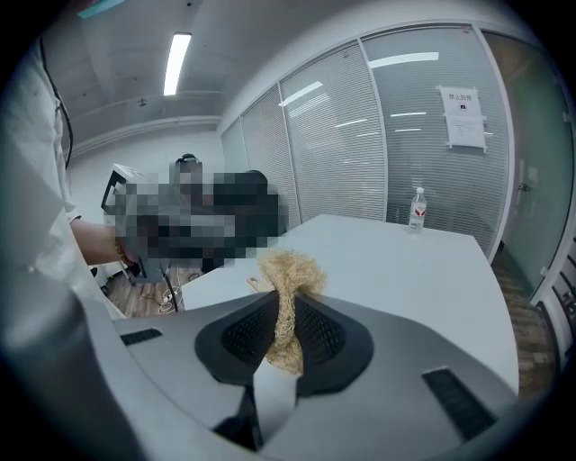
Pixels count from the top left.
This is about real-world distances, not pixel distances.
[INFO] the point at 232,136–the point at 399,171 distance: 251 cm
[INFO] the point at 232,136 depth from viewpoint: 202 cm
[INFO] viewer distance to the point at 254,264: 47 cm
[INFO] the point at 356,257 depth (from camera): 41 cm
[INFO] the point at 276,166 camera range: 161 cm
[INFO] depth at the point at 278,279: 11 cm
